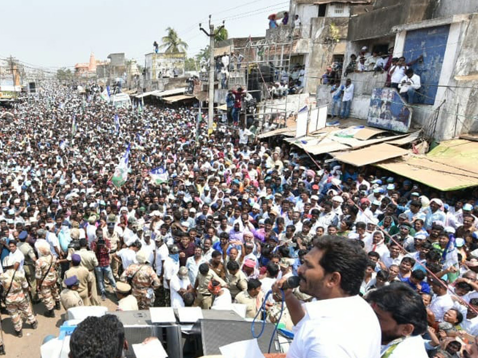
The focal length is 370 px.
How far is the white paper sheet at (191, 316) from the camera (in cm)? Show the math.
Opposite edges: (176, 315), (203, 315)
Actual size ~ 19.3 cm
Size in pixels = 203 - 176 = 27 px
Distance = focal length * actual size / size in pixels = 370 * 19.3 / 27 = 264.5 cm
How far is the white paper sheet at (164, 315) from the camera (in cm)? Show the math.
Opposite edges: (150, 316), (175, 315)
Actual size ~ 18.4 cm
Size in pixels = sqrt((175 - 150)**2 + (316 - 315)**2) = 25 px
Distance = focal length * actual size / size in pixels = 370 * 18.4 / 25 = 272.3 cm
